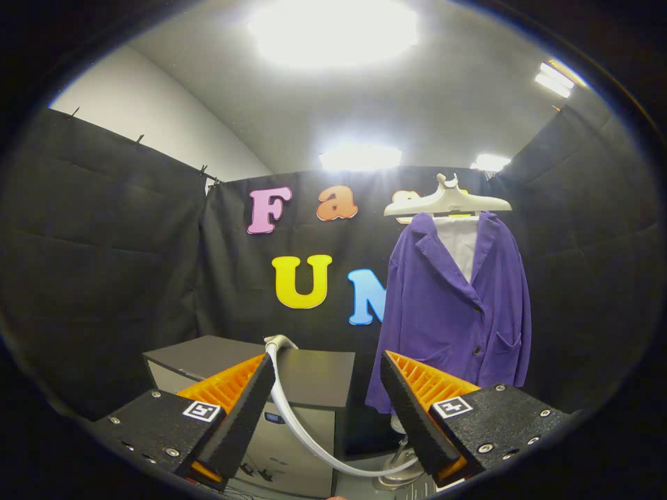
Guess how far the point at 176,317 is from the lens. [mm] Reply in plain English.
From the lens, the point at 176,317 is about 931 millimeters away.

how far apart the grey cabinet near 303,375 and the point at 367,257
[mm] Reply in plain English.
The direct distance between the grey cabinet near 303,375 and the point at 367,257 works out to 779 millimeters.

Please estimate how far the purple jacket near 456,305 lies from the point at 420,307. [mm] Reply in plain English.
In the real scene, the purple jacket near 456,305 and the point at 420,307 are separated by 90 millimeters, point to point.

What distance separates the point at 420,307 from the camera? [mm] Reply in plain English.
In camera coordinates, the point at 420,307 has a depth of 492 millimeters.

Is the separation between the purple jacket near 456,305 and the camera under 220 millimeters? Answer yes or no.
no

